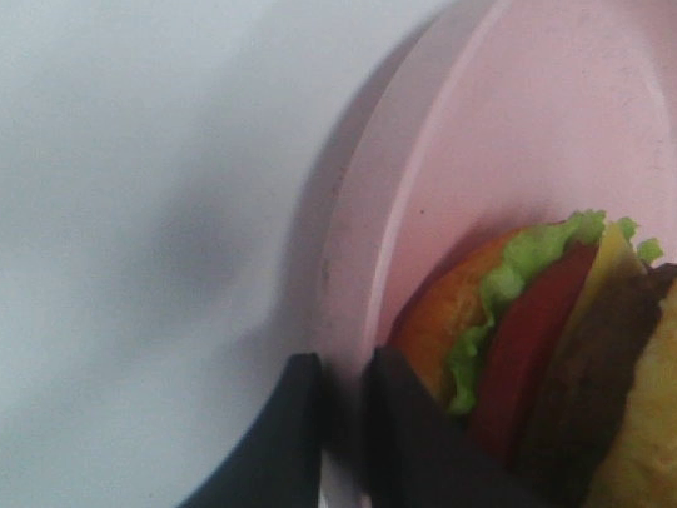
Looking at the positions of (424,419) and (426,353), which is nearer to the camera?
(424,419)

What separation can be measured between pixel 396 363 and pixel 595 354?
42 millimetres

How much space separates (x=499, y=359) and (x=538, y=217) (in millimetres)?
79

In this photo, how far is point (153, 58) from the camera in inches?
5.55

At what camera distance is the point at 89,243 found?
14.0 cm

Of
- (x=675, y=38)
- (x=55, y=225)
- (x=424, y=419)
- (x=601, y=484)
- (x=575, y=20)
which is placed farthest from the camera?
(x=675, y=38)

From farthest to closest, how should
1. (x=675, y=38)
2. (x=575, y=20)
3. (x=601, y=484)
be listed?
(x=675, y=38) > (x=575, y=20) > (x=601, y=484)

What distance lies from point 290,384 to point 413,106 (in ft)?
0.189

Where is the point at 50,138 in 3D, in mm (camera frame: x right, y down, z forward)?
(-61, -25, 132)

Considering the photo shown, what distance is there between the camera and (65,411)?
0.142 m

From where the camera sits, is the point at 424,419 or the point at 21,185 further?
the point at 21,185

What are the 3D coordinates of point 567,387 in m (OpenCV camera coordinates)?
(0.044, 0.026, 0.123)

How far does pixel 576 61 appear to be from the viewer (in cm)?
19.1

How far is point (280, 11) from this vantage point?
6.12 inches

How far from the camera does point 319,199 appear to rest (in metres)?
0.169

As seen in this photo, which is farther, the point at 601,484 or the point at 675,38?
the point at 675,38

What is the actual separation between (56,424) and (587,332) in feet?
0.382

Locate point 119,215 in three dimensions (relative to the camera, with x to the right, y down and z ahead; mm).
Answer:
(-50, -9, 142)

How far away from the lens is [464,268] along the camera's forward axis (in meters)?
0.154

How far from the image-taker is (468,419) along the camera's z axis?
0.432 feet

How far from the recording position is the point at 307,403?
0.097 metres

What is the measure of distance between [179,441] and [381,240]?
3.29 inches

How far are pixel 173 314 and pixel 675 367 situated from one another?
4.22 inches
